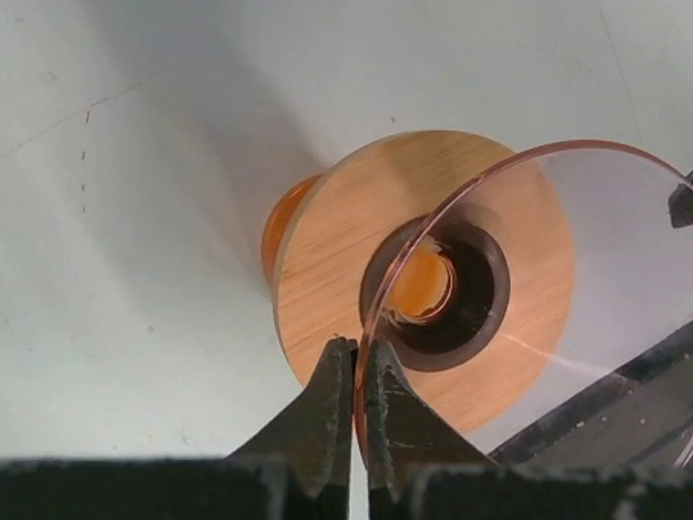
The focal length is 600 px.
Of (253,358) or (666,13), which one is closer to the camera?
(253,358)

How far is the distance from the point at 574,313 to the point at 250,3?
8.89 inches

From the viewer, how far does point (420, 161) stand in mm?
208

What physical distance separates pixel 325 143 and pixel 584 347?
190 mm

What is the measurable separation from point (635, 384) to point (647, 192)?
0.209 feet

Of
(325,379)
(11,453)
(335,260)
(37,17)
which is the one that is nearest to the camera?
(325,379)

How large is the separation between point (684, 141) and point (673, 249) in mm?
288

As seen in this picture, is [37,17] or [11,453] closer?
[37,17]

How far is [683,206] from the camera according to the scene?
0.167 meters

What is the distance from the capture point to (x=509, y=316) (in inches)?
8.66

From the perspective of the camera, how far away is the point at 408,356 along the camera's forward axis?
0.704 feet

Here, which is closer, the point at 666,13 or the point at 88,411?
the point at 88,411

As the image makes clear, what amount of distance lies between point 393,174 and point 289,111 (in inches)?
5.66

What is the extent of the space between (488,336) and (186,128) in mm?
193

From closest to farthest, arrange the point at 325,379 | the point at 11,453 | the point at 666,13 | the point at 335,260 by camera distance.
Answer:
the point at 325,379, the point at 335,260, the point at 11,453, the point at 666,13

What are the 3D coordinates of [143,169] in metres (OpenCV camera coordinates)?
(-0.105, -0.047, 0.315)

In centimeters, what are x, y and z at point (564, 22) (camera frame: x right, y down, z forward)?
(13.5, -14.7, 36.9)

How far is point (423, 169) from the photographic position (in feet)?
0.685

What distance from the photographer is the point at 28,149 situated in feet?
0.982

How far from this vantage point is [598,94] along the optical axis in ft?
1.264

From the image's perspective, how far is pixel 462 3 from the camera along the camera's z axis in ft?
1.140

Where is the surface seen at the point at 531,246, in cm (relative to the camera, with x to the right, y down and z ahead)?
(6.5, -0.5, 20.9)

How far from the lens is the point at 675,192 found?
0.166 meters
